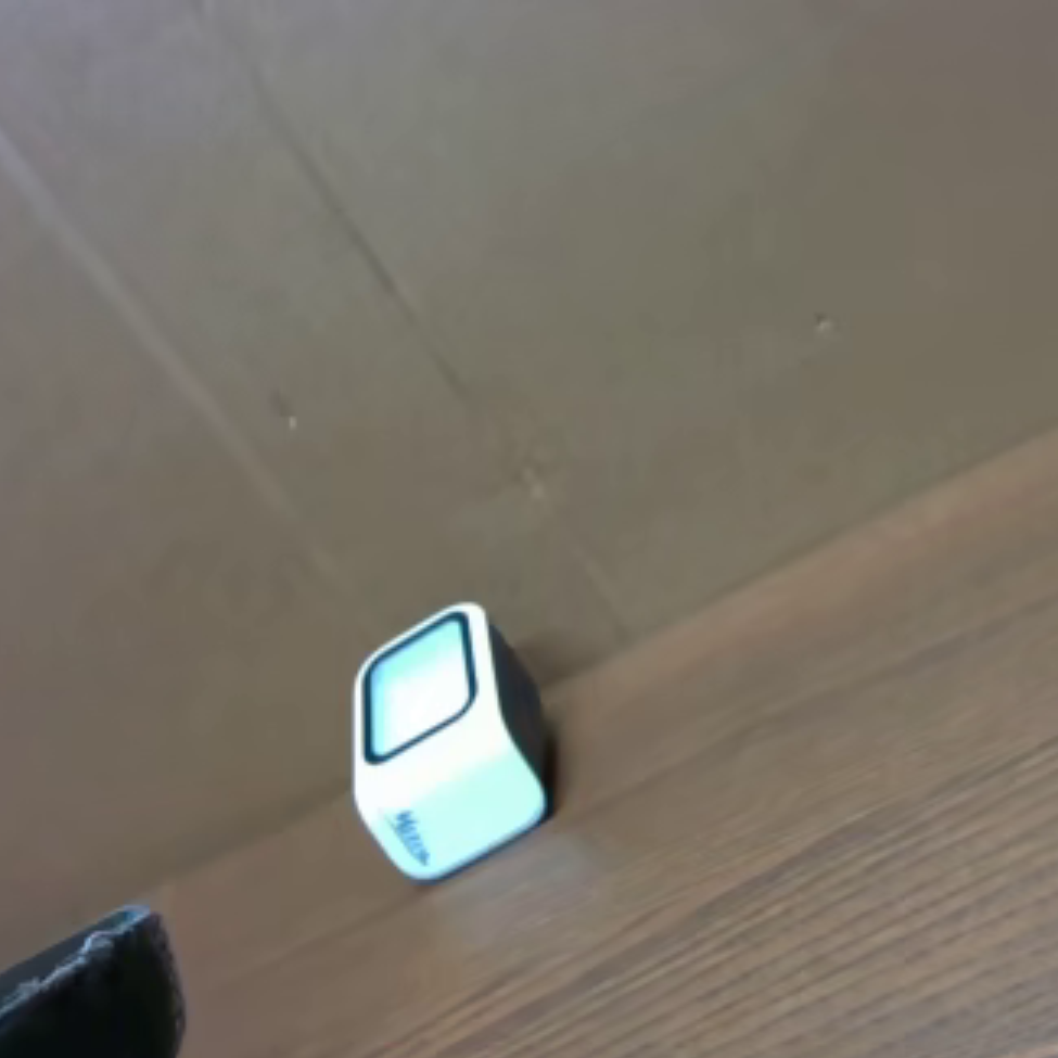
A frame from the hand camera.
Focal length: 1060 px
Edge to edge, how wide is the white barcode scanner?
10.9 cm
